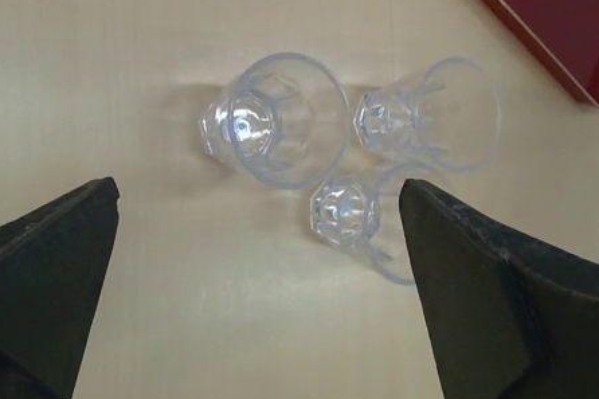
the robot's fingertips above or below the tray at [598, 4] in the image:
below
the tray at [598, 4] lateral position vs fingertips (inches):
11.3 right
